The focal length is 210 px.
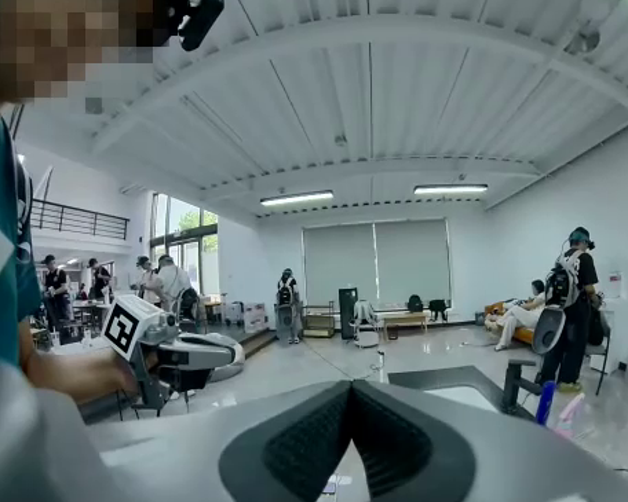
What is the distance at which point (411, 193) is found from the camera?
4.169 meters

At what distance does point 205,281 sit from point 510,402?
724.1 cm

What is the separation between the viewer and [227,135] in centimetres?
235.1

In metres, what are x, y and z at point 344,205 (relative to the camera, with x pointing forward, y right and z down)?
(5.016, 0.731, -1.115)

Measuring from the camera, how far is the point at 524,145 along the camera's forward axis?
1898mm

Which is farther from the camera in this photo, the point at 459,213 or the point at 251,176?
the point at 459,213

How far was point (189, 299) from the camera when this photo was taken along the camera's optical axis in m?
2.325

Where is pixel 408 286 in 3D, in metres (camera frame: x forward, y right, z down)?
(4.655, 2.281, 0.850)

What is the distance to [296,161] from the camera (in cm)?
304.9

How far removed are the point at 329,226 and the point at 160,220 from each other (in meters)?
6.415

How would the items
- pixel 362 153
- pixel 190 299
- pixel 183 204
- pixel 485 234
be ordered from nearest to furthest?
pixel 190 299 → pixel 362 153 → pixel 485 234 → pixel 183 204

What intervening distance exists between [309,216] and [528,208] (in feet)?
15.865

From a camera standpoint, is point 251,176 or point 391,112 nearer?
point 391,112

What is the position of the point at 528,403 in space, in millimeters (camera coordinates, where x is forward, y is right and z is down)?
(963, 1899, 1361)

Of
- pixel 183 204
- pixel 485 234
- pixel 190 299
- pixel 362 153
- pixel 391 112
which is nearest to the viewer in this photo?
pixel 391 112

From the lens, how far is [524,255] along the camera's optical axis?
2802 mm

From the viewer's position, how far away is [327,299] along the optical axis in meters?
5.086

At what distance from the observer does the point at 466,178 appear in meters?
3.169

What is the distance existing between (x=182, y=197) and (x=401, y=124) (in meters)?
3.420

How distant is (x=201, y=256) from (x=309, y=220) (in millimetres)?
3774

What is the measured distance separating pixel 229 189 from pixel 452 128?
3435 millimetres

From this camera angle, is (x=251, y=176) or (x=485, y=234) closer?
(x=251, y=176)

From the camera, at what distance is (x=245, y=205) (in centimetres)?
477.3
